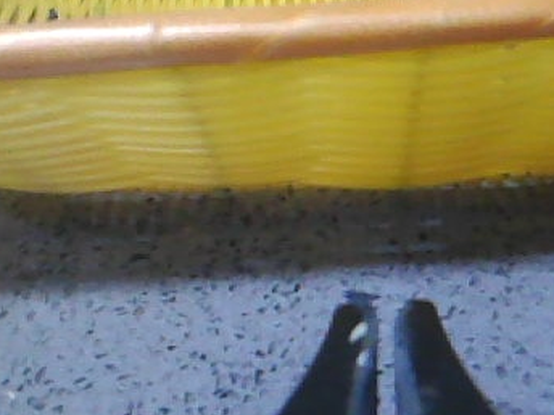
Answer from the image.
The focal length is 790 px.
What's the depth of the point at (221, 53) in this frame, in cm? 13.6 centimeters
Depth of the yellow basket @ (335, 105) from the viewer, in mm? 151 millimeters
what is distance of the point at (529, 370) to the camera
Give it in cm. 15.7 centimeters
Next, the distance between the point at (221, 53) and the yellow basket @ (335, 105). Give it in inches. 1.0 inches
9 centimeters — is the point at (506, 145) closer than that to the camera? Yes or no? no
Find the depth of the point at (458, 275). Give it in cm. 17.7 centimeters
